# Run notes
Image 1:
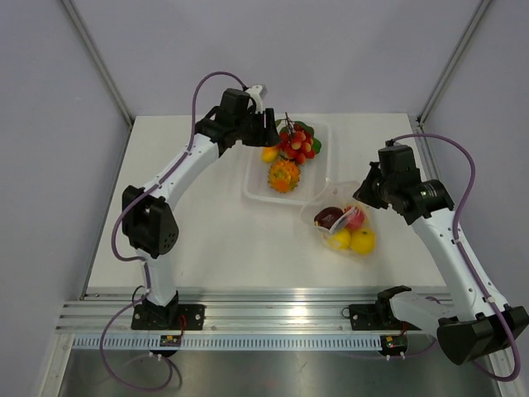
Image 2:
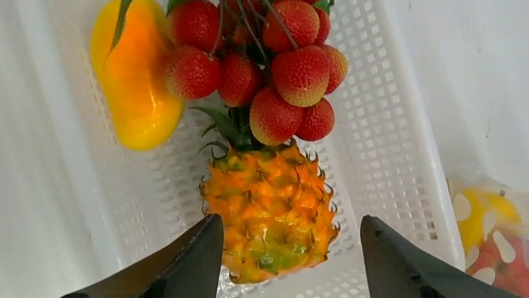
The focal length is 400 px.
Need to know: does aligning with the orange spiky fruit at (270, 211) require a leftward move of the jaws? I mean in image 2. Yes.
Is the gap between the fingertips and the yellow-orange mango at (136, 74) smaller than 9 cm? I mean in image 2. No.
